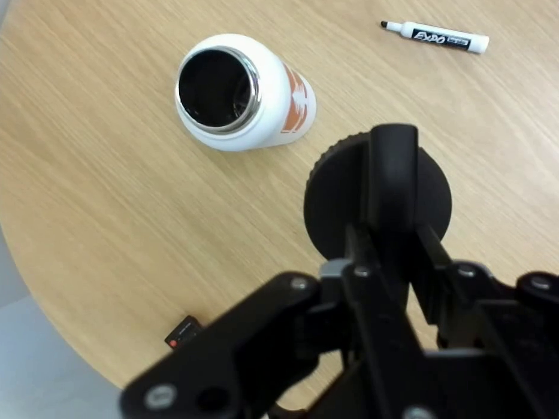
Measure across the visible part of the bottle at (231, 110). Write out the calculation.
Physical size: about 8.8 cm
Endpoints: (204, 144), (277, 56)
Apparent size = sqrt((277 - 204)^2 + (144 - 56)^2) = 114 px
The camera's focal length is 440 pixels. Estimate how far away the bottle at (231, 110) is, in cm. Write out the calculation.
Depth = focal length * physical size / apparent size = 440 * 8.8 / 114 = 34.0 cm
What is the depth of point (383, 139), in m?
0.16
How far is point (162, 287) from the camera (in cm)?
60.0
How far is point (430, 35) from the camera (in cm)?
48.4
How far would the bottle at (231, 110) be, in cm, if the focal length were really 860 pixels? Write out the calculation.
Depth = focal length * physical size / apparent size = 860 * 8.8 / 114 = 66.4 cm
